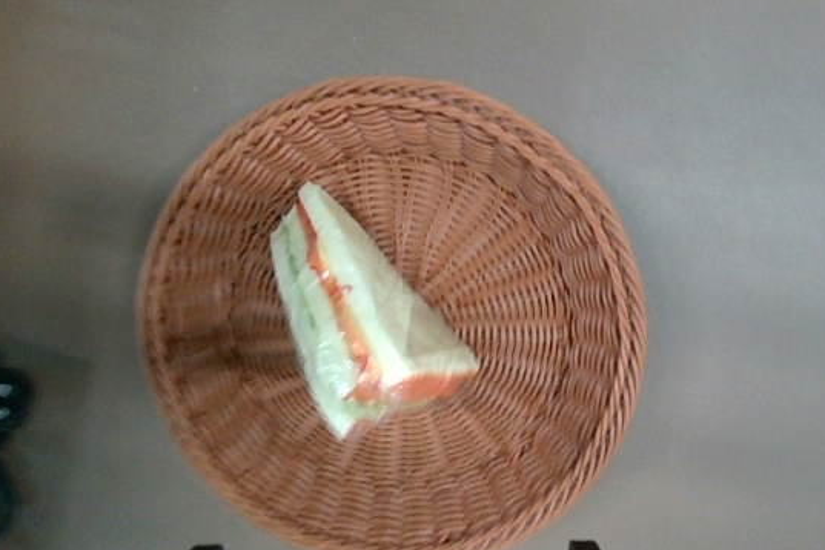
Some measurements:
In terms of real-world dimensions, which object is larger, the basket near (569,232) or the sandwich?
the basket
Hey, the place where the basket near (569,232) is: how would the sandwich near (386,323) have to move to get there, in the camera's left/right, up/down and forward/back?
right by 9.7 centimetres, up by 5.2 centimetres and forward by 5.8 centimetres
